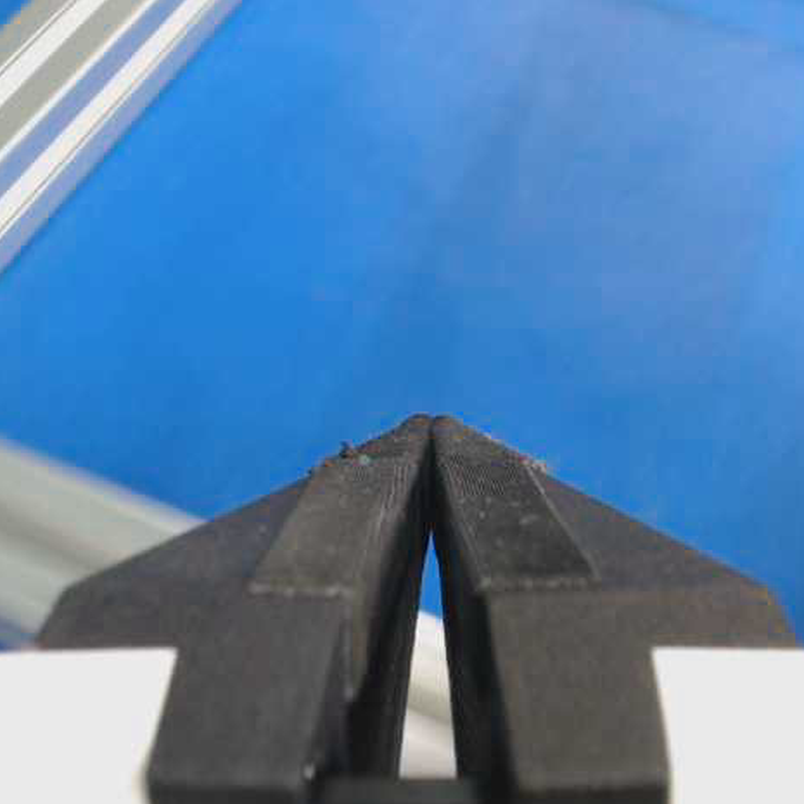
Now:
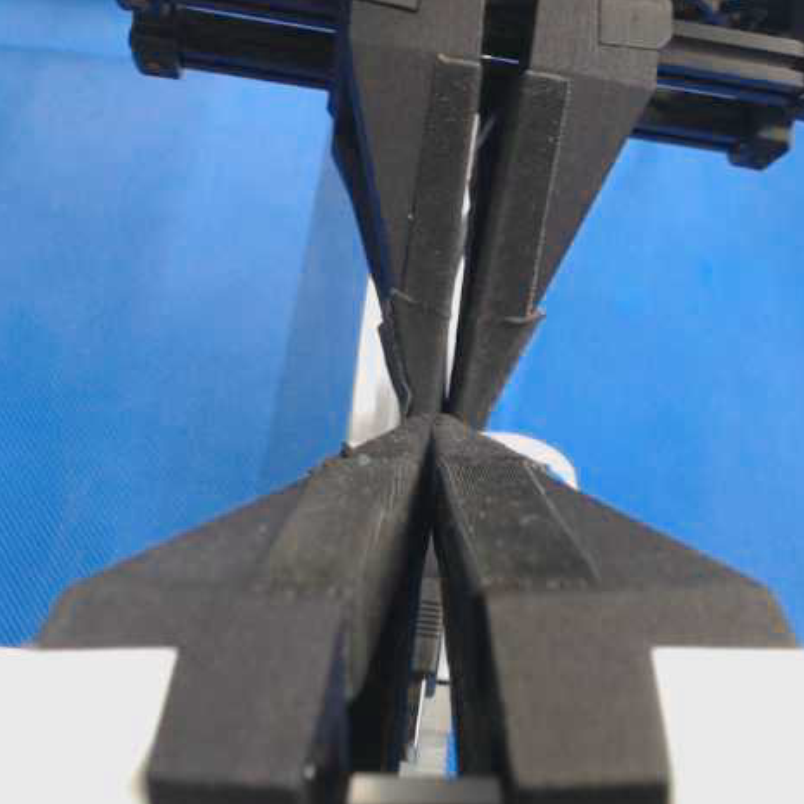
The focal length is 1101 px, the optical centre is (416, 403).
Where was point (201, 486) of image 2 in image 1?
[780, 550]
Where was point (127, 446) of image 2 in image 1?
[700, 479]
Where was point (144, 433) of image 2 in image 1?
[720, 467]
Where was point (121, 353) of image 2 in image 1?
[701, 366]
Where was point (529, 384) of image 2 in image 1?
out of view
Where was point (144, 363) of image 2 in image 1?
[725, 384]
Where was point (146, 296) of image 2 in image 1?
[731, 304]
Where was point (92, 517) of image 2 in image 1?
hidden
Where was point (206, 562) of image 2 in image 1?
on the gripper
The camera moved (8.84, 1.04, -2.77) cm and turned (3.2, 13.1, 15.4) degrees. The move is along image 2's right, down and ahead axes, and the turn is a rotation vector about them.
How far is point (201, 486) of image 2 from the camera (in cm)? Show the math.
In image 1: (780, 550)
Lens distortion: small
Corrected for the turn = (780, 550) rotated by (-3.2, -13.1, -15.4) degrees = (553, 539)
Shift in x = 553 - 201 = 352 px
Pixels from centre = 553 - 416 = 137 px
Depth = (focal length × move right - pixels from centre × move ahead) / shift = (1101 × 8.84 - 137 × (-2.77)) / 352 = (9732.84 - (-379.49)) / 352 = 10112.33 / 352 = 28.7 cm
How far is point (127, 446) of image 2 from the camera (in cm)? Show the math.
In image 1: (700, 479)
Lens distortion: small
Corrected for the turn = (700, 479) rotated by (-3.2, -13.1, -15.4) degrees = (463, 494)
Shift in x = 463 - 127 = 336 px
Pixels from centre = 463 - 416 = 47 px
Depth = (focal length × move right - pixels from centre × move ahead) / shift = (1101 × 8.84 - 47 × (-2.77)) / 336 = (9732.84 - (-130.19)) / 336 = 9863.03 / 336 = 29.4 cm
